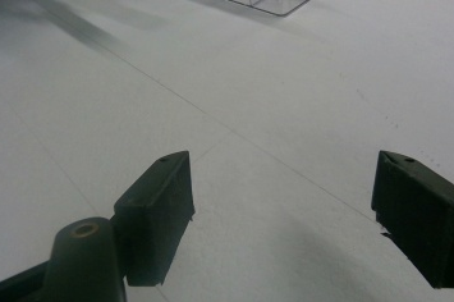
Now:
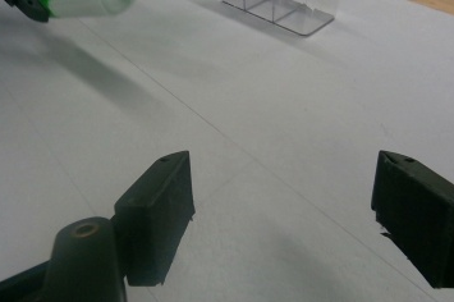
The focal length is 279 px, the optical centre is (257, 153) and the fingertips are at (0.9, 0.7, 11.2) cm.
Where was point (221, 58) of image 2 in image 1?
[201, 42]
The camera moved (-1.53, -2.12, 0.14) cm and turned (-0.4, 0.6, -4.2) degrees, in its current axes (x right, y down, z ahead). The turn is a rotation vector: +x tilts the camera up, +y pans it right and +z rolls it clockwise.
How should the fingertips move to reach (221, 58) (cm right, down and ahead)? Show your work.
Match in image 1: (201, 42)
Lens distortion: small
Corrected for the turn = (201, 42) rotated by (0.4, -0.6, 4.2) degrees = (206, 36)
Disparity in y = 36 - 58 = -22 px
Pixels from centre = 36 - 153 = -117 px
Depth = (focal length × move down - pixels from centre × move ahead) / disparity = (279 × (-2.12) - (-117) × 0.14) / (-22) = (-591.48 - (-16.38)) / (-22) = -575.1 / (-22) = 26.1 cm
Right of the camera = (x - centre x) × depth / focal length = (221 - 257) × 26.1 / 279 = -3.4 cm
Down from the camera = (y - centre y) × depth / focal length = (58 - 153) × 26.1 / 279 = -8.9 cm
From the fingertips = (right, down, depth) - fingertips = (-3.4, -8.9, 26.1) - (0.9, 0.7, 11.2) = (-4.3, -9.6, 14.9) cm
Between the fingers? no
